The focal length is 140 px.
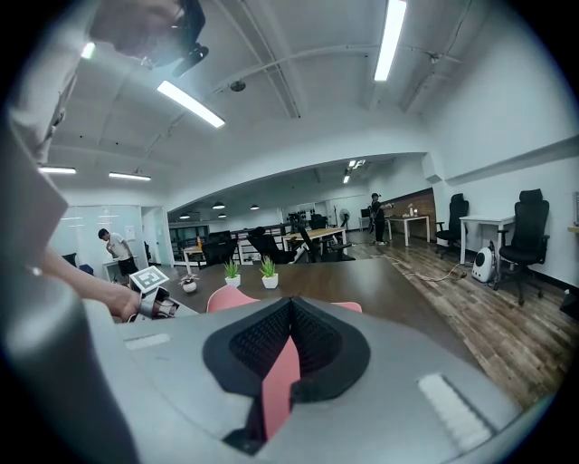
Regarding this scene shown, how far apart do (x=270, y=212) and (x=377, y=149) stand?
3824 millimetres

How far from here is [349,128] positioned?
7.423ft

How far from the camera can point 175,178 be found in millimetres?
3653

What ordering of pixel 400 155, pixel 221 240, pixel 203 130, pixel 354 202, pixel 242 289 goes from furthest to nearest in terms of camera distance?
pixel 354 202 > pixel 203 130 > pixel 400 155 > pixel 221 240 > pixel 242 289

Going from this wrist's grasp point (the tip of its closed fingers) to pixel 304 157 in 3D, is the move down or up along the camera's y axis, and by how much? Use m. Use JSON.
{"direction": "up", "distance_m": 1.517}

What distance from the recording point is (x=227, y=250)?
178.9cm

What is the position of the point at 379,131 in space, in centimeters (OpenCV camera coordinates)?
(174.4, -194.4, 210.1)

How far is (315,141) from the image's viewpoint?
2.481 metres

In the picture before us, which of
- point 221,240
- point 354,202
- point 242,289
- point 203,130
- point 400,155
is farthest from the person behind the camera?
point 354,202

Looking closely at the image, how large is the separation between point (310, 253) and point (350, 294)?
1.257 m

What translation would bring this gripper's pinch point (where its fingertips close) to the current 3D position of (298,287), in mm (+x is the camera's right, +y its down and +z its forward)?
(33, 168, 386)

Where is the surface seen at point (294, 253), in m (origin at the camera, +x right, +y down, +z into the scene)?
(0.042, 0.410, 2.316)

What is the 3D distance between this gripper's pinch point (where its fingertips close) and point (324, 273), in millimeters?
538

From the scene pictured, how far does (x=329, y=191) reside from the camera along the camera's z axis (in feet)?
15.284

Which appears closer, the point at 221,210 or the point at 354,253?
the point at 354,253

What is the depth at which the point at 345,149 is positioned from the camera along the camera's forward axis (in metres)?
2.349

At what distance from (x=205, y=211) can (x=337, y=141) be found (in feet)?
16.526

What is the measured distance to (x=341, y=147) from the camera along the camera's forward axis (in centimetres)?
236.3

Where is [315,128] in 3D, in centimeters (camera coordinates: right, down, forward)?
(48.3, -210.2, 243.9)

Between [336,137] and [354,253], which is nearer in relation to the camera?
[336,137]

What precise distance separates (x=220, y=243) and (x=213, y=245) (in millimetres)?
86

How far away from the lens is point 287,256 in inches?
83.18

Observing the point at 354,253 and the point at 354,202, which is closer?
the point at 354,253

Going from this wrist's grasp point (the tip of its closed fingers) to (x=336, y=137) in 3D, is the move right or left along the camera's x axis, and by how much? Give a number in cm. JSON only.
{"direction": "right", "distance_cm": 88.9}

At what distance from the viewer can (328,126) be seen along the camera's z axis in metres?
2.365

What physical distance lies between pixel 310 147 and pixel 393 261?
9.077 ft

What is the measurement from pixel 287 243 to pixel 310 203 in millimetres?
2616
